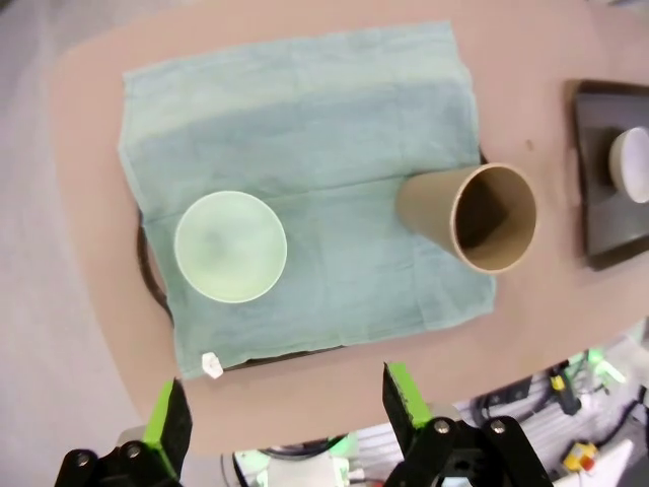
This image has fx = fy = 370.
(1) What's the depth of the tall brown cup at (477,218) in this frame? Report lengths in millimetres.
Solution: 364mm.
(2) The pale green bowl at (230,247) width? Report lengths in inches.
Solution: 4.8in.
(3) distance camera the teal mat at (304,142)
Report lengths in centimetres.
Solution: 38.9cm.
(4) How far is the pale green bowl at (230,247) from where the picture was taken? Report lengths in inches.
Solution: 16.0in.
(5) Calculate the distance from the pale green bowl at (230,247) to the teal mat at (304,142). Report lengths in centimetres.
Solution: 14.2cm.
